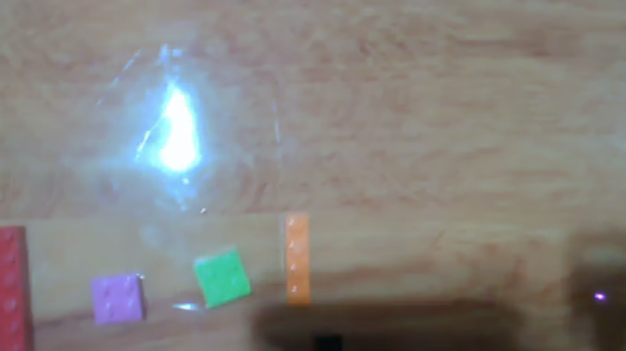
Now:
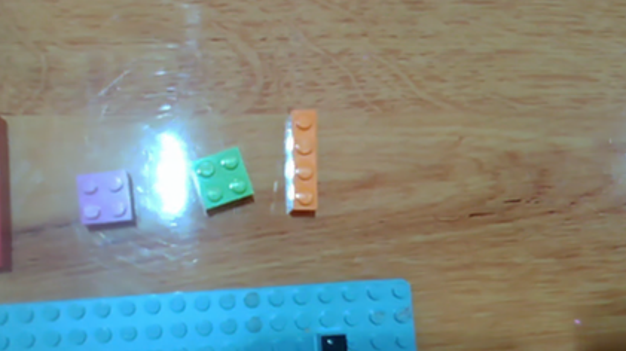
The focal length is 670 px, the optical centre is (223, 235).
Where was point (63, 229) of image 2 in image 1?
[80, 322]
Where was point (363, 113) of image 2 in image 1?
[352, 211]
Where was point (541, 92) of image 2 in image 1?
[519, 188]
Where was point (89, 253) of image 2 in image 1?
[105, 343]
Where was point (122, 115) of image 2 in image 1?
[130, 217]
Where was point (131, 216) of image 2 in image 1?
[141, 314]
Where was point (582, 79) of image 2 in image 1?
[557, 175]
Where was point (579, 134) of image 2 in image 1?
[552, 227]
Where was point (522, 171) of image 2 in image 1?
[499, 262]
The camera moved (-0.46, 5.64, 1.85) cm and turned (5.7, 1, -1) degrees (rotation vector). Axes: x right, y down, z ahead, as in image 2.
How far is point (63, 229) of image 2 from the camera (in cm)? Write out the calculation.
Match in image 1: (80, 322)
Lens distortion: small
With the camera's turn undone = (80, 322) rotated by (-5.7, -1, 1) degrees = (63, 389)
Shift in y = 389 − 229 = 160 px
Pixels from centre = 389 − 235 = 154 px
Depth = (focal length × move down − pixels from centre × move ahead) / shift = (670 × 5.64 − 154 × 1.85) / 160 = (3778.8 − 284.9) / 160 = 3493.9 / 160 = 21.8 cm
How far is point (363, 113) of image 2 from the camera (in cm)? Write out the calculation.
Match in image 1: (352, 211)
Lens distortion: small
With the camera's turn undone = (352, 211) rotated by (-5.7, -1, 1) degrees = (340, 280)
Shift in y = 280 − 113 = 167 px
Pixels from centre = 280 − 235 = 45 px
Depth = (focal length × move down − pixels from centre × move ahead) / shift = (670 × 5.64 − 45 × 1.85) / 167 = (3778.8 − 83.25) / 167 = 3695.55 / 167 = 22.1 cm
